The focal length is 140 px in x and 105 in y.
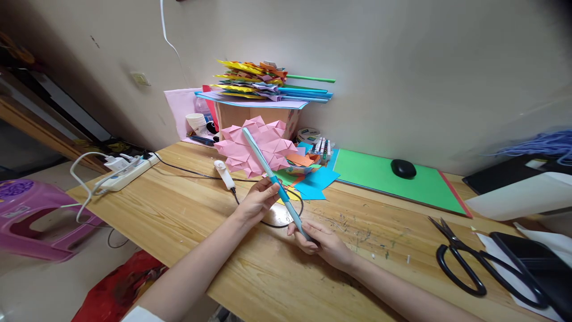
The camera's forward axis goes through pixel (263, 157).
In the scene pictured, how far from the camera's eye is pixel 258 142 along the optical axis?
24.7cm

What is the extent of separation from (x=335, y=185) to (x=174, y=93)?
665 mm

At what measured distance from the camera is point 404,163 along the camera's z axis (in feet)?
1.465

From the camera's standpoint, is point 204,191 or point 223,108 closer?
point 204,191

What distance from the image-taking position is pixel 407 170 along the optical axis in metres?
0.433

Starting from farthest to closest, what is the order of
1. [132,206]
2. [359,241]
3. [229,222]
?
[132,206] → [359,241] → [229,222]

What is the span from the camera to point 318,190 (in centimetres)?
39.3

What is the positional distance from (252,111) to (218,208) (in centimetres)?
49.3

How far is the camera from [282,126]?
0.241 meters

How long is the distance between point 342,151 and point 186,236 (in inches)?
22.51

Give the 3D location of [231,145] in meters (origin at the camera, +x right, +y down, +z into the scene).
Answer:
(-0.058, -0.030, 0.255)

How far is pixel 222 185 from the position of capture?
408 mm

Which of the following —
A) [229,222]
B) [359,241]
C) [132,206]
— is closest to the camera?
[229,222]

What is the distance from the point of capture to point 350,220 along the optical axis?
32.4cm

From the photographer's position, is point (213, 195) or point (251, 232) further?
point (213, 195)

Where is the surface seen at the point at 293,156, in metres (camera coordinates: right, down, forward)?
(0.092, -0.009, 0.423)

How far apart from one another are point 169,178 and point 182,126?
309mm

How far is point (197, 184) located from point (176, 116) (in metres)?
0.375

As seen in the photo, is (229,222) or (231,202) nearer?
(229,222)

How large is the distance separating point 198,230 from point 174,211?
90 millimetres

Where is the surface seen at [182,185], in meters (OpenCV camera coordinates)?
(-0.234, 0.103, 0.407)

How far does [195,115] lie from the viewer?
58.2 centimetres

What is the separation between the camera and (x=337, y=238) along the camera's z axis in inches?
9.09
